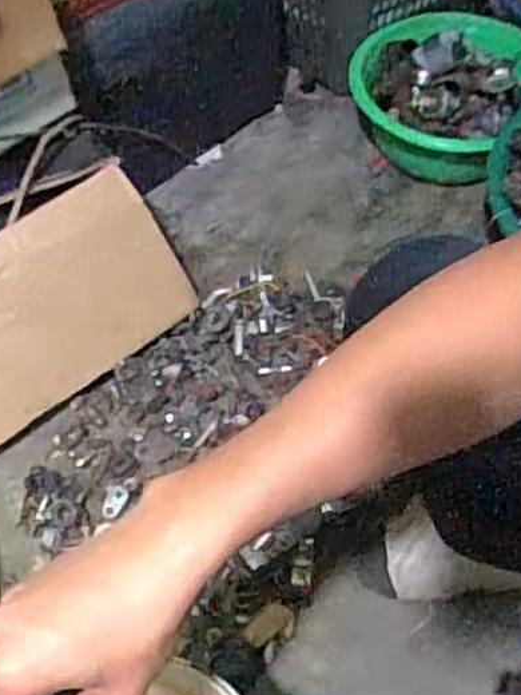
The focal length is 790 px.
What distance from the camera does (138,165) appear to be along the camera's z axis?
1.12m

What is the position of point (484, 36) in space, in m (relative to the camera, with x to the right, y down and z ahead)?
(0.292, -0.396, 1.094)

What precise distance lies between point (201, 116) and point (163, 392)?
1.456 feet

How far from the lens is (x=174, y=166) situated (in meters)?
1.15

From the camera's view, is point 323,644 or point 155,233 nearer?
point 323,644

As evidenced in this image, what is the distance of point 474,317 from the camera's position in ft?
1.18

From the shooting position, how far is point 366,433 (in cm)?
35.9

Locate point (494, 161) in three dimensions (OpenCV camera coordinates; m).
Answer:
(0.266, -0.206, 0.933)

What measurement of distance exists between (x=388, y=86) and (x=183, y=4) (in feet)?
0.87

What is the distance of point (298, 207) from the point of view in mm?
1085

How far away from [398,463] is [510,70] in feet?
2.76

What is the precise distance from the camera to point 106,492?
0.85 metres

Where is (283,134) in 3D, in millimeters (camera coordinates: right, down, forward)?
(33, -284, 1135)

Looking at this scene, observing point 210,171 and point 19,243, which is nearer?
point 19,243

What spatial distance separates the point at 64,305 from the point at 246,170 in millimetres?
342

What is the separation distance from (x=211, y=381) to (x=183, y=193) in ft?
0.98

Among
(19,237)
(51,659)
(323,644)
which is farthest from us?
(19,237)

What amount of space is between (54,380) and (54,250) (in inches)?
5.80

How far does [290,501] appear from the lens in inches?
13.93

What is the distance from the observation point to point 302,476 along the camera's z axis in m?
0.35

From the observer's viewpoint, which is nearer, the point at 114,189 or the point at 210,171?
the point at 114,189

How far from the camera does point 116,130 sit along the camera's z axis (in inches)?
41.16

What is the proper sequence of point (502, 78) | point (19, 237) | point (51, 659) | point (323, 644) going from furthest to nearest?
point (502, 78), point (19, 237), point (323, 644), point (51, 659)
